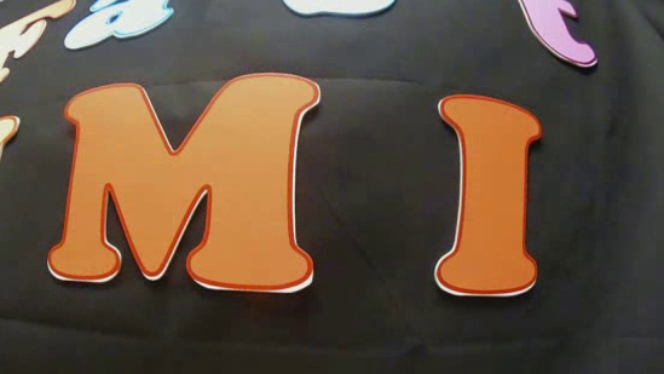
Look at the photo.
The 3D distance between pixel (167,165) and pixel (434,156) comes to 34.7 centimetres.
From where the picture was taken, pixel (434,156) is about 50.4 centimetres away.
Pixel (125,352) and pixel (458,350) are 45.4 centimetres apart.
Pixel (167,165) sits 47.3 centimetres from the camera.
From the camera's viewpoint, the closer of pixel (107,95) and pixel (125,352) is pixel (125,352).
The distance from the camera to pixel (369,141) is 50.3 centimetres.
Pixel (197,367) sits 42.4 centimetres from the camera.
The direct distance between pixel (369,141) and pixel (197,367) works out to 40.2 centimetres.
